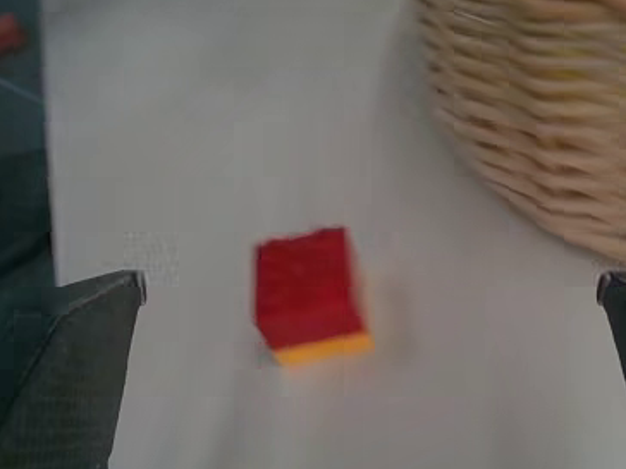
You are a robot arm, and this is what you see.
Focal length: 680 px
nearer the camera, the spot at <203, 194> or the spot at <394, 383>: The spot at <394, 383>.
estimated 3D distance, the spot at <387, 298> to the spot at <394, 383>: 0.030m.
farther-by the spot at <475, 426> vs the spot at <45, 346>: 0.110m.
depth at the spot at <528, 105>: 0.175m.
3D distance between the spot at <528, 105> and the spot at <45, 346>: 0.141m.
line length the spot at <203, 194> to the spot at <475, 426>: 0.141m.
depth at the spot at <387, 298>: 0.214m.
